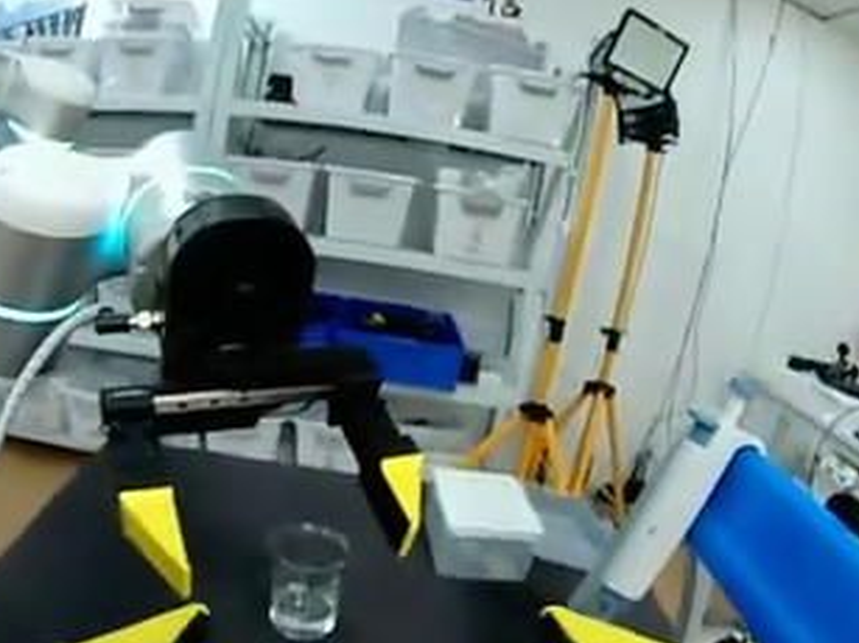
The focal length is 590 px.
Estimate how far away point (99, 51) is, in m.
1.633
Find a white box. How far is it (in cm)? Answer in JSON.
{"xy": [370, 199], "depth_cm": 176.6}
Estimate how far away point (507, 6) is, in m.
1.964
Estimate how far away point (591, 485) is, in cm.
259.4
